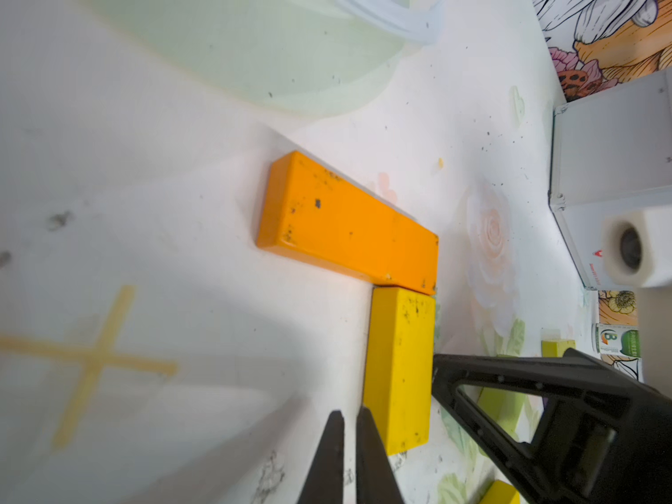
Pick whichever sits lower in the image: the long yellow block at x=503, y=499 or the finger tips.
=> The long yellow block at x=503, y=499
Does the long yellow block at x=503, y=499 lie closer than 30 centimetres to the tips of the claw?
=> Yes
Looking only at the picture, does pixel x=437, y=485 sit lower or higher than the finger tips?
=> Lower
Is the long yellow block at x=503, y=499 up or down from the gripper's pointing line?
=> Down
